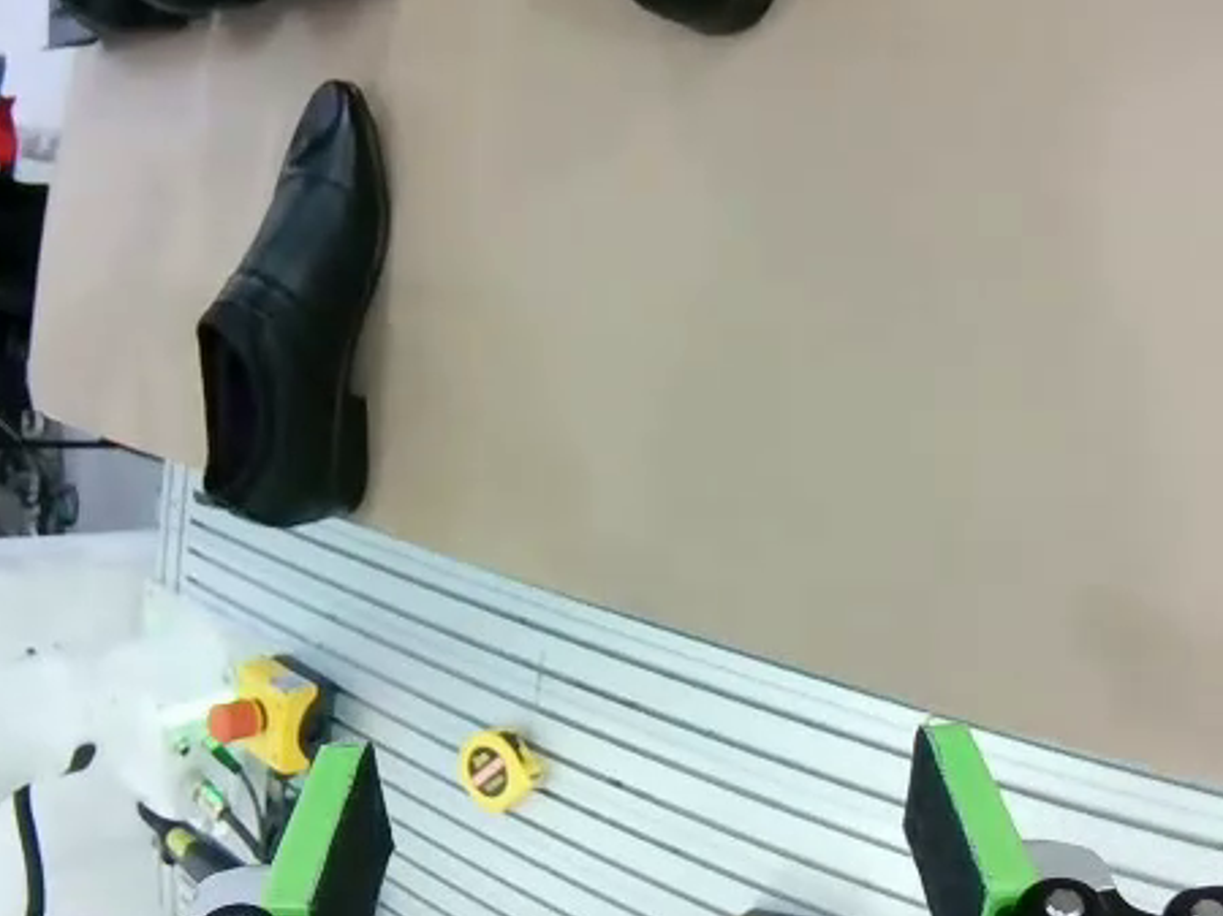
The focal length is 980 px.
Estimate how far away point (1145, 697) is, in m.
0.35
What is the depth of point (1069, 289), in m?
0.37
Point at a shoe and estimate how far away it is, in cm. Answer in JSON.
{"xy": [289, 452], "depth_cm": 53.4}
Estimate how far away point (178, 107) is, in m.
0.71
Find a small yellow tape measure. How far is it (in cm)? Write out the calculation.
Location: (501, 767)
Edge pixels: (476, 737), (520, 799)
Size in pixels = √((520 − 476)² + (799 − 737)²) = 76 px
Physical size ≈ 5.6 cm
Depth = focal length × physical size ÷ size in pixels = 980 × 5.6 ÷ 76 = 72.2 cm
